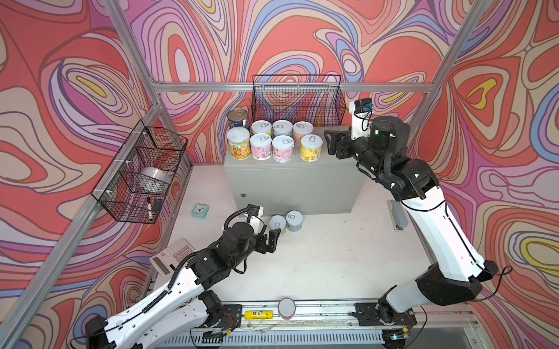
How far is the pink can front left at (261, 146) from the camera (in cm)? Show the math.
Edges: (261, 132), (261, 159)
True size ~ 9.7 cm
Size in the image = 159 - 132 = 27 px
Focal length ~ 210 px
Depth = focal length * true size / size in the image = 210 * 9.7 / 27 = 75.4 cm
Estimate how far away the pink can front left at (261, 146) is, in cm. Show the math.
Edges: (250, 146), (272, 146)
True size ~ 7.3 cm
Size in the image = 272 - 250 = 22 px
Depth = focal length * true size / size in the image = 210 * 7.3 / 22 = 69.7 cm
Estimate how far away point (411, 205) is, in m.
0.425
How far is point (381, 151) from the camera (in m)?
0.442
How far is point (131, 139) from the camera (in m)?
0.779
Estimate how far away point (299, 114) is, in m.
1.059
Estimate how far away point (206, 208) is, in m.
1.009
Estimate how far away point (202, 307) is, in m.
0.626
